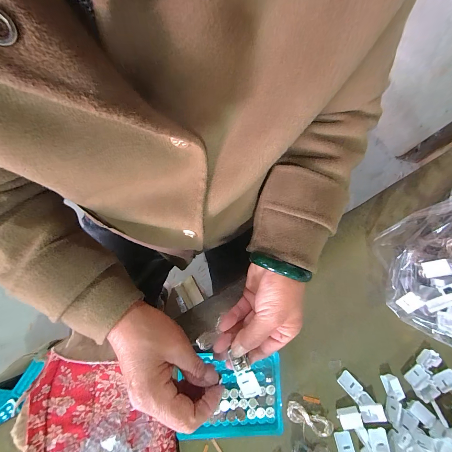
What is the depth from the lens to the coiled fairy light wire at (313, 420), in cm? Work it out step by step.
Opposite edges: (286, 409), (331, 434)
Actual span parallel to the image plane ≈ 6.4 cm
Span in the image = √((331 − 286)² + (434 − 409)²) = 51 px
Focal length ≈ 230 px
Distance from the camera = focal length × actual span ÷ span in the image = 230 × 6.4 ÷ 51 = 28.9 cm
